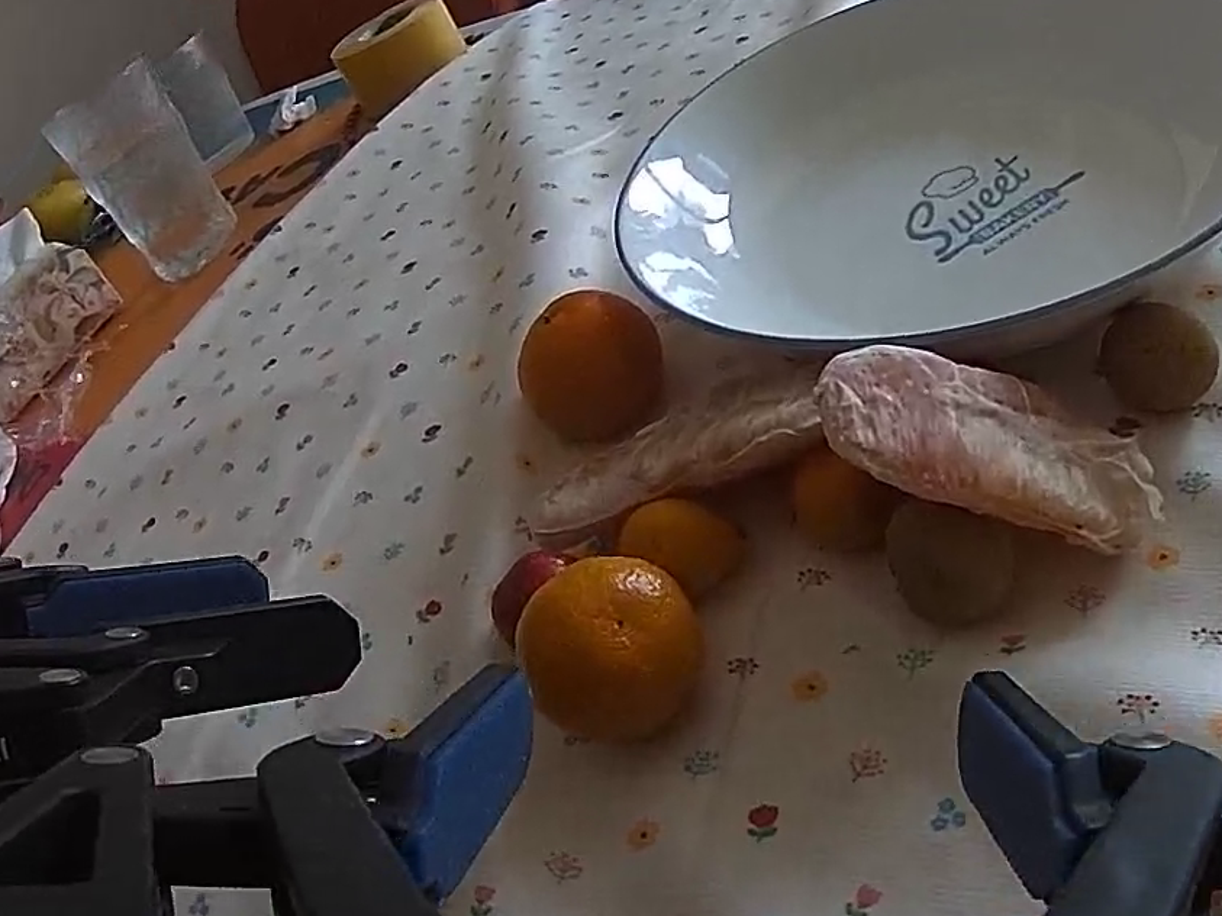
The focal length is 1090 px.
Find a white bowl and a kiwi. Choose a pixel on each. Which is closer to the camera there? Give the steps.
White bowl: at (964, 161), depth: about 34.6 cm
Kiwi: at (947, 560), depth: about 21.8 cm
Compare the depths: 21.8 < 34.6
Closer: kiwi
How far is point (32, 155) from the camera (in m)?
1.15
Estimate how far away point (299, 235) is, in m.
0.53
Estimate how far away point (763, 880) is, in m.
0.20
